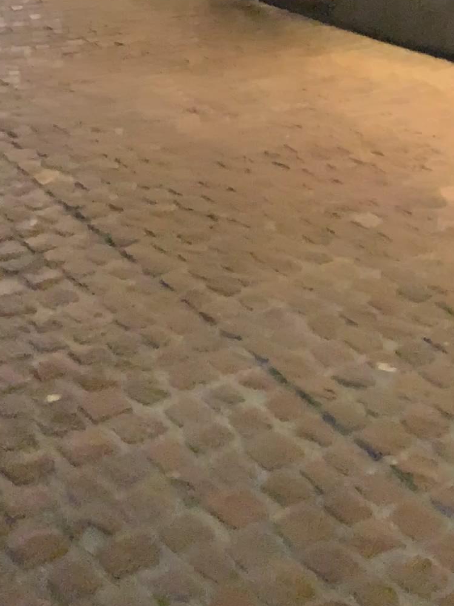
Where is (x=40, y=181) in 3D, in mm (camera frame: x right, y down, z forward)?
(-621, -408, 3269)

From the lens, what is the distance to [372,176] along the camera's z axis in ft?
11.0

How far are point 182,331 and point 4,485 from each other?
0.68m

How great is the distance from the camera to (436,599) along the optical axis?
1726 mm

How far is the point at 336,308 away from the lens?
2.58 metres

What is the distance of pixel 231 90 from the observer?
4.17m

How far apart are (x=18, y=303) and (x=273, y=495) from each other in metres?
0.95

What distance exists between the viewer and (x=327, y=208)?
312cm

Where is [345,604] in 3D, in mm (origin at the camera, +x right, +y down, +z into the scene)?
(207, 521, 1712)

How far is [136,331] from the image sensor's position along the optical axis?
2.47 metres

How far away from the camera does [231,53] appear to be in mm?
4643

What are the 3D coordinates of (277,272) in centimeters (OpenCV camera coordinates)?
(14, -9, 274)

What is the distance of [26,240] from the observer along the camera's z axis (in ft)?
9.46

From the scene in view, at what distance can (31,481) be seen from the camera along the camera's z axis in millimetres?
1962
